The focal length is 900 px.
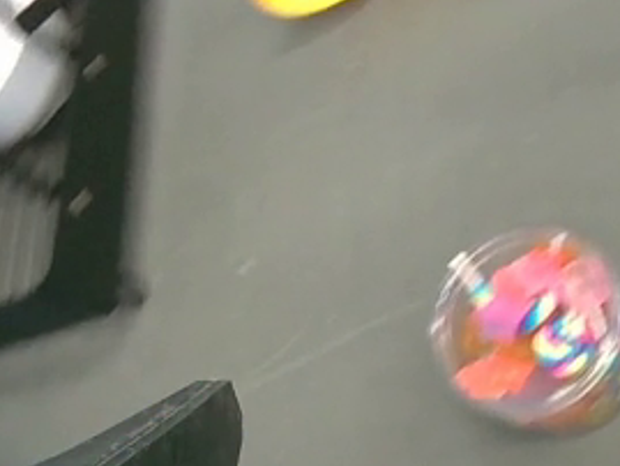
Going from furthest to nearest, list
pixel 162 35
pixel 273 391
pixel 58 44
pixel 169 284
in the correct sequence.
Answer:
pixel 162 35 → pixel 58 44 → pixel 169 284 → pixel 273 391

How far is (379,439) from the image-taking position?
1.470 feet

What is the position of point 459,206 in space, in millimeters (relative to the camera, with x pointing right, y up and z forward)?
(81, 14, 482)

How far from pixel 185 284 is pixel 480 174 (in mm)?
191

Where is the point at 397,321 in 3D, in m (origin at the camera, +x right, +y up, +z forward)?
(0.046, -0.047, 0.472)

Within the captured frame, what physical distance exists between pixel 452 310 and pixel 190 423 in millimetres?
276

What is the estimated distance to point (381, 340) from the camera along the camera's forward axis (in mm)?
472

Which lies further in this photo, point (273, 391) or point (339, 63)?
point (339, 63)

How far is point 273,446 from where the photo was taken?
18.86 inches

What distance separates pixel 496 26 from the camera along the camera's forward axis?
0.52 m

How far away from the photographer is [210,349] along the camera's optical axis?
528mm

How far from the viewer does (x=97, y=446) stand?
11.7cm

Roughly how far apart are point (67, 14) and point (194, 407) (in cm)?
54.2

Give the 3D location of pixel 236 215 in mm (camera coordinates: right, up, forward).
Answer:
(-42, 10, 563)

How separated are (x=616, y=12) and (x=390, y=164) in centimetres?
15.2

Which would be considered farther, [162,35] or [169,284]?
[162,35]

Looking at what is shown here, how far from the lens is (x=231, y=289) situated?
54.0 centimetres

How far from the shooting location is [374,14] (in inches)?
22.66

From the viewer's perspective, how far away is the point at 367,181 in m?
0.52

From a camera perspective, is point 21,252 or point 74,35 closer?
point 74,35

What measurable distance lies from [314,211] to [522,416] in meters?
0.20

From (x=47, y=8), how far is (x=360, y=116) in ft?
0.65

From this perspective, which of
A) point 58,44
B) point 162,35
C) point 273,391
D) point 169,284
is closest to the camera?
point 273,391
